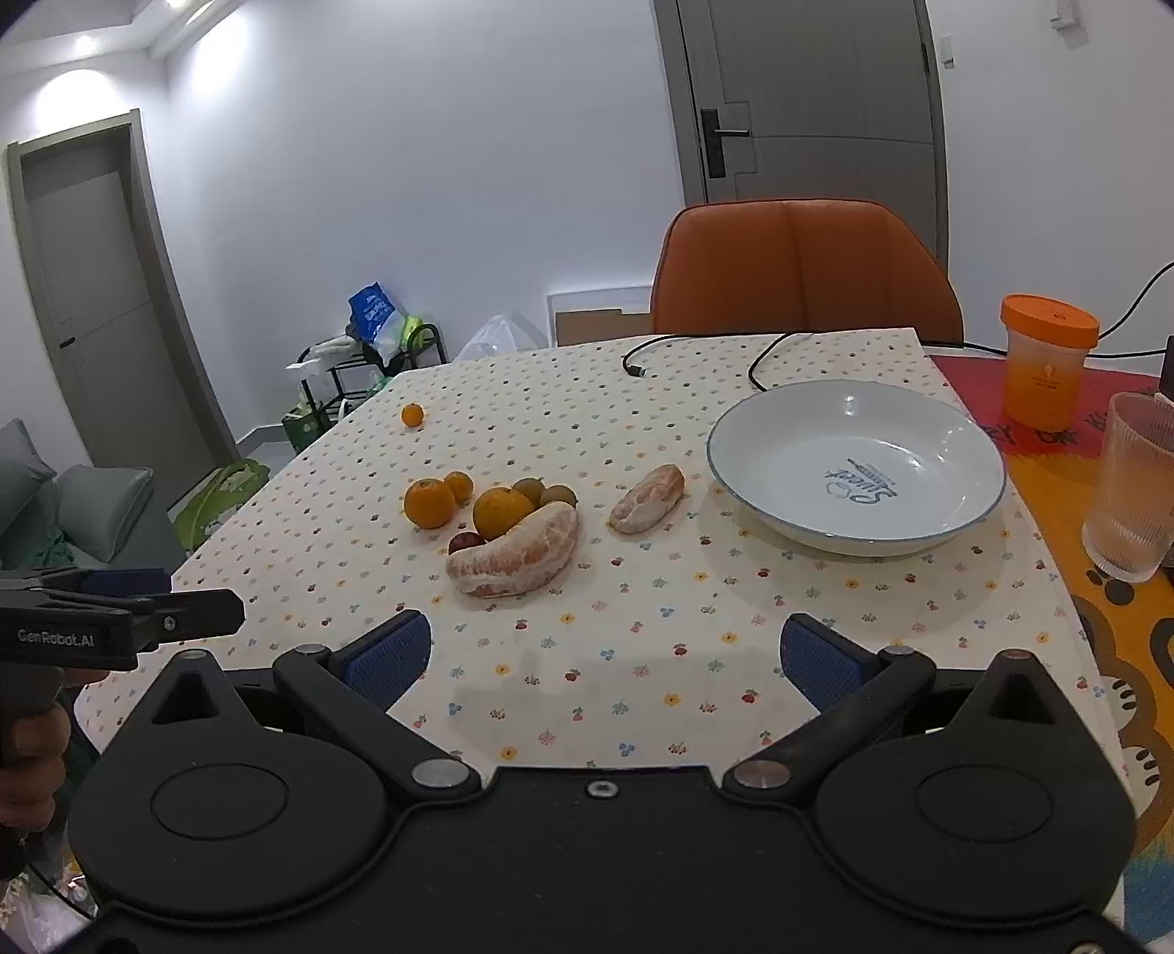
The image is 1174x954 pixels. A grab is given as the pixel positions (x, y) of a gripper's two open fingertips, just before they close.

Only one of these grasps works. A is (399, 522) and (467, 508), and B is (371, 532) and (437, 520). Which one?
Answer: A

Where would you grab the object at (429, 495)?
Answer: [[398, 524], [469, 504]]

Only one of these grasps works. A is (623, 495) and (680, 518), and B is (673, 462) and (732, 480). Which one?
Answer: A

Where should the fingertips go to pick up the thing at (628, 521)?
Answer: [[618, 490], [682, 529]]

